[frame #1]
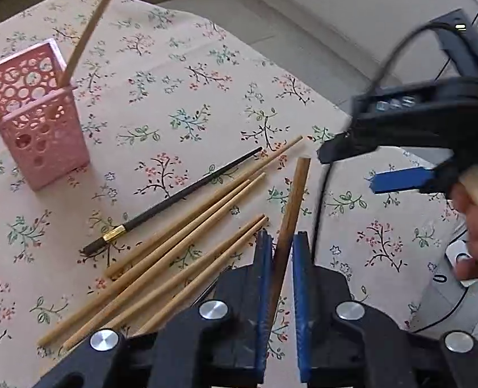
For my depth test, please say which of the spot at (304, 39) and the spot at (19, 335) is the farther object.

The spot at (304, 39).

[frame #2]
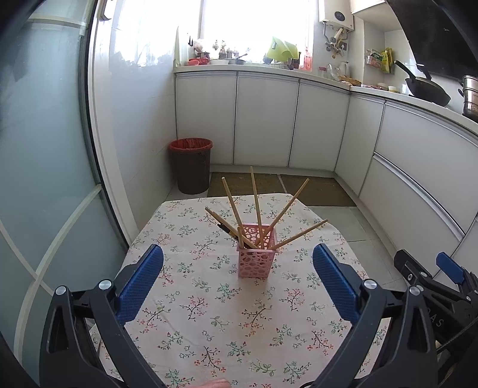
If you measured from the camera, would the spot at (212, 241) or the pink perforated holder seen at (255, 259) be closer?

The pink perforated holder seen at (255, 259).

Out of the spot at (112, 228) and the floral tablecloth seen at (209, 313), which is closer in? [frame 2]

The floral tablecloth seen at (209, 313).

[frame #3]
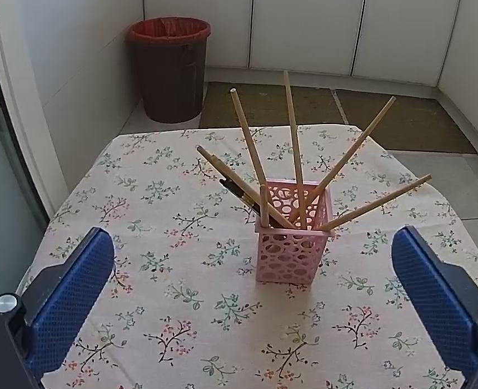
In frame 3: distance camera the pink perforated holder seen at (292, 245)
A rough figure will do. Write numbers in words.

Thirty-four centimetres.

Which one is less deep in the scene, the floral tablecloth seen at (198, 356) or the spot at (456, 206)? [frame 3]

The floral tablecloth seen at (198, 356).

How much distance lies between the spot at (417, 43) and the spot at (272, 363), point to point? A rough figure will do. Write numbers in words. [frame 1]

Seventy-five centimetres.

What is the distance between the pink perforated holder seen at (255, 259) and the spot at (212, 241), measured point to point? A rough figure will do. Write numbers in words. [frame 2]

Sixteen centimetres.

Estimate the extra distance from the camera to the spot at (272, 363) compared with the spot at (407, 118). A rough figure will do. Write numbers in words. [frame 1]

Eight centimetres.

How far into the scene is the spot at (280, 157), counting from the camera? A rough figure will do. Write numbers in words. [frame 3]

Fifty-five centimetres.

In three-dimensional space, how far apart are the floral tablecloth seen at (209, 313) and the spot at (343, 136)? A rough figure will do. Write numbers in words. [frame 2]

One hundred thirty-eight centimetres.

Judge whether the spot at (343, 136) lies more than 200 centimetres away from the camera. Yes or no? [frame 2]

No.

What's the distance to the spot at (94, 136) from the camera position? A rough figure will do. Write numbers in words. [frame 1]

Thirty-three centimetres.

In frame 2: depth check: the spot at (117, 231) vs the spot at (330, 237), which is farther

The spot at (330, 237).

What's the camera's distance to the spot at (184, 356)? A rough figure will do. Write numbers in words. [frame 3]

Thirty-two centimetres.

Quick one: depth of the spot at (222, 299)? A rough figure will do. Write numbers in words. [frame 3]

Thirty-eight centimetres.

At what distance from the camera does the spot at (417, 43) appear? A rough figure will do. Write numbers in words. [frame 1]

Sixty-eight centimetres.

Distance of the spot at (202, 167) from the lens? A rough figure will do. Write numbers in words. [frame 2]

One hundred four centimetres.

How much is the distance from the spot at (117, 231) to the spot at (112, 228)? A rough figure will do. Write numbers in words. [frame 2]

Two centimetres.

